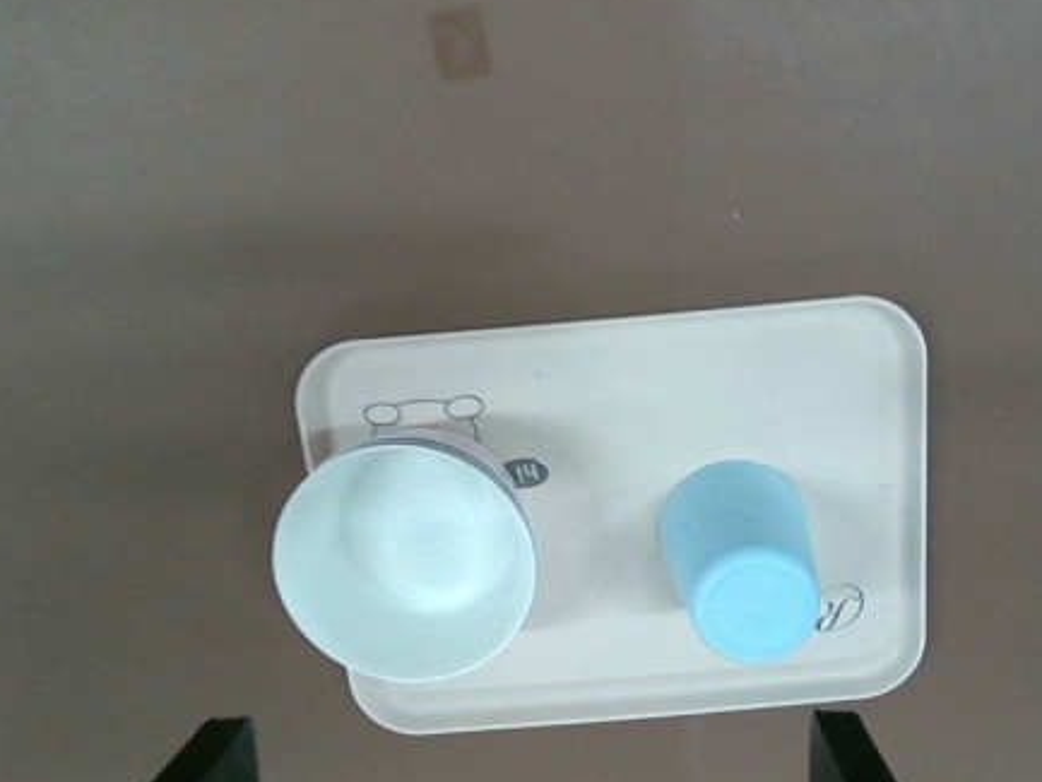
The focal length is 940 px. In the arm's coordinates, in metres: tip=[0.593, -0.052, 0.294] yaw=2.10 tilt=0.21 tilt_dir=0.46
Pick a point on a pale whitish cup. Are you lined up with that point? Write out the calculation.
Pale whitish cup: at (405, 561)
Where the gripper would land: (583, 325)
Gap right in the image ≈ -0.092 m
Gap up in the image ≈ -0.115 m
Image right, in the arm's axes = (cos(yaw), sin(yaw)) = (cos(2.10), sin(2.10)) = (-0.505, 0.863)
Image up, in the arm's axes = (-sin(yaw), cos(yaw)) = (-0.863, -0.505)
Move = gap right * image right + gap up * image up = -0.092 * (-0.505, 0.863) + (-0.115) * (-0.863, -0.505) = (0.146, -0.021) m
New position = tip + move = (0.593, -0.052) + (0.146, -0.021) = (0.739, -0.073) m
Length of the move = sqrt(0.146^2 + (-0.021)^2) = 0.148 m
Lined up (within 0.02 m)? 0.148 >= 0.02, so no
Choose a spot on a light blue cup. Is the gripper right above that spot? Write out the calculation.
Light blue cup: at (737, 561)
Where the gripper would land: (583, 325)
Gap right in the image ≈ 0.065 m
Gap up in the image ≈ -0.085 m
Image right, in the arm's axes = (cos(yaw), sin(yaw)) = (cos(2.10), sin(2.10)) = (-0.505, 0.863)
Image up, in the arm's axes = (-sin(yaw), cos(yaw)) = (-0.863, -0.505)
Move = gap right * image right + gap up * image up = 0.065 * (-0.505, 0.863) + (-0.085) * (-0.863, -0.505) = (0.041, 0.099) m
New position = tip + move = (0.593, -0.052) + (0.041, 0.099) = (0.634, 0.047) m
Length of the move = sqrt(0.041^2 + 0.099^2) = 0.107 m
Lined up (within 0.02 m)? 0.107 >= 0.02, so no
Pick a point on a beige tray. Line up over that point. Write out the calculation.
Beige tray: at (614, 369)
Where the gripper would land: (583, 325)
Gap right in the image ≈ 0.015 m
Gap up in the image ≈ -0.022 m
Image right, in the arm's axes = (cos(yaw), sin(yaw)) = (cos(2.10), sin(2.10)) = (-0.505, 0.863)
Image up, in the arm's axes = (-sin(yaw), cos(yaw)) = (-0.863, -0.505)
Move = gap right * image right + gap up * image up = 0.015 * (-0.505, 0.863) + (-0.022) * (-0.863, -0.505) = (0.011, 0.024) m
New position = tip + move = (0.593, -0.052) + (0.011, 0.024) = (0.604, -0.028) m
Length of the move = sqrt(0.011^2 + 0.024^2) = 0.026 m
Lined up before the move (within 0.02 m)? 0.026 >= 0.02, so no
